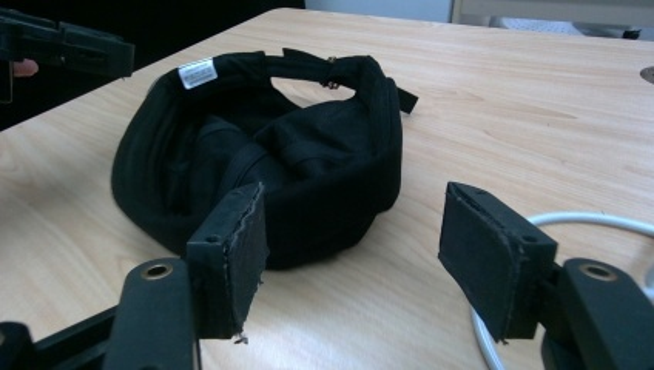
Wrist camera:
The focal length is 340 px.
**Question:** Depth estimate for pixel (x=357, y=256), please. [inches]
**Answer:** 7.5 inches

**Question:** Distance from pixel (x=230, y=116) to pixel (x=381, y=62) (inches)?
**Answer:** 7.8 inches

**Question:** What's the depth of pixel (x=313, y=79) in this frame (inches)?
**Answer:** 10.7 inches

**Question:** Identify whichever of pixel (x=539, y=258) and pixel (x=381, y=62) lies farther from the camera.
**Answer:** pixel (x=381, y=62)

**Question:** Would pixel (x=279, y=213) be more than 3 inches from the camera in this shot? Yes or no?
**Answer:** yes

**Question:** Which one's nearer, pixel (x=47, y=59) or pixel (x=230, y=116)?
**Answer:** pixel (x=47, y=59)

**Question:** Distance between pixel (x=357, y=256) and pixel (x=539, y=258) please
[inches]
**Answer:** 5.0 inches

